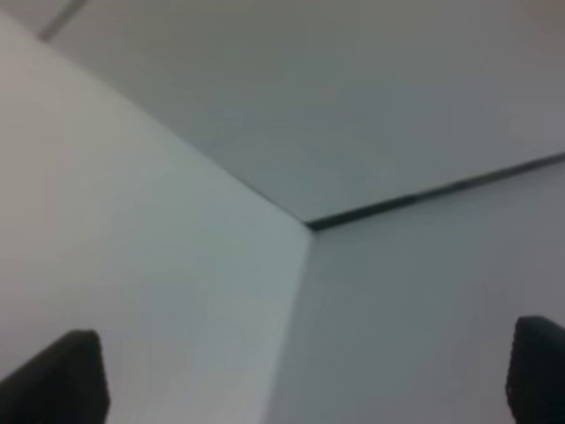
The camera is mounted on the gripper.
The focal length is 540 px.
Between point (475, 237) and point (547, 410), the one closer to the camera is point (547, 410).
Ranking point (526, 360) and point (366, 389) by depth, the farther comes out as point (366, 389).
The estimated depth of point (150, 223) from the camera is 52.4 centimetres.
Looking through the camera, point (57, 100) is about 48.9 centimetres away.
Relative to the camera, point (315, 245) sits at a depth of 71.7 centimetres.
